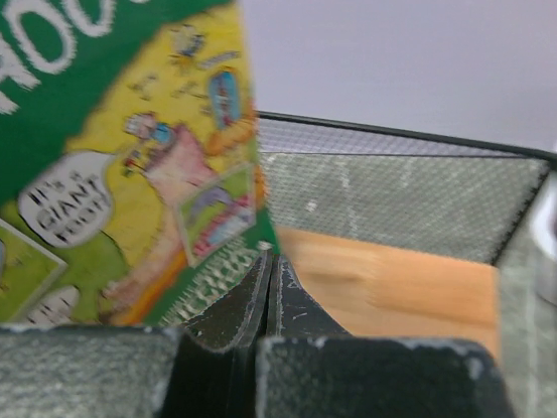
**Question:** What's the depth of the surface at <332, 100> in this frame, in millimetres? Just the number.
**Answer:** 479

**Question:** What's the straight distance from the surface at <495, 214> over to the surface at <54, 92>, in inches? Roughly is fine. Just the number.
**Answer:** 18

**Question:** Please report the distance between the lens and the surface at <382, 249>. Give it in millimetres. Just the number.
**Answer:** 228

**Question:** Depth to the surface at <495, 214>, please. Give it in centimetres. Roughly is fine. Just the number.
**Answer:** 44

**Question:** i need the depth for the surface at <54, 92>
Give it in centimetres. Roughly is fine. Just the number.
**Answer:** 10

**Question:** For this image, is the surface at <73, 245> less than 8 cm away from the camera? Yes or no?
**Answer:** No.

